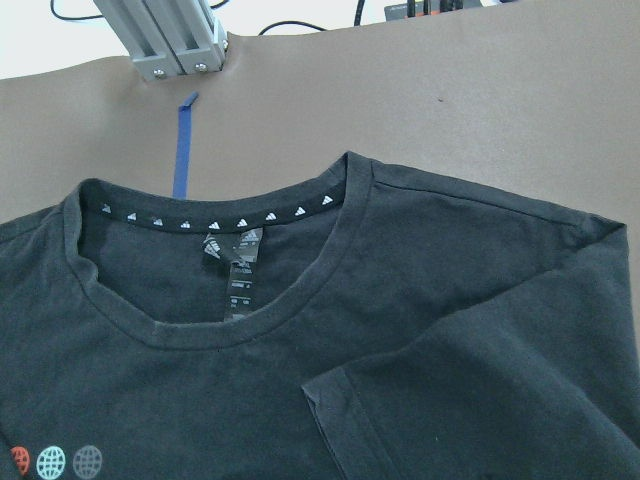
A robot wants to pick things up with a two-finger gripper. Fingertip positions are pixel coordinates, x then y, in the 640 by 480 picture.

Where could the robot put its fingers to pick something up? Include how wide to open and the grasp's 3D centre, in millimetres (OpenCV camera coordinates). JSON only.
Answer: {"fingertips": [[205, 272], [237, 237]], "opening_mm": 29, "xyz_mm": [-62, 10, 288]}

